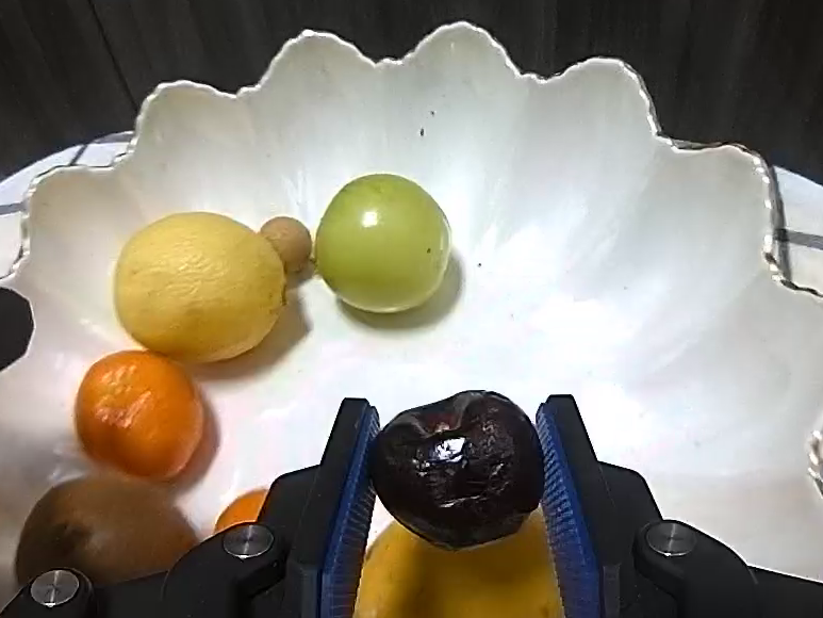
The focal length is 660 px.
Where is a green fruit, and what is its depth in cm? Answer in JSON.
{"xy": [382, 238], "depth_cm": 21.6}
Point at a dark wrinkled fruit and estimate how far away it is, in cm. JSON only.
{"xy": [459, 474], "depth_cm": 10.2}
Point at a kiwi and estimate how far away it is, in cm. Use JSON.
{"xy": [104, 526], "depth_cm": 13.3}
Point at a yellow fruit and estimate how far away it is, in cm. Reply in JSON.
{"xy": [435, 608], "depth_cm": 15.0}
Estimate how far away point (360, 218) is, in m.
0.217
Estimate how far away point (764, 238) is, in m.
0.185
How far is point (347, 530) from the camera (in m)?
0.082
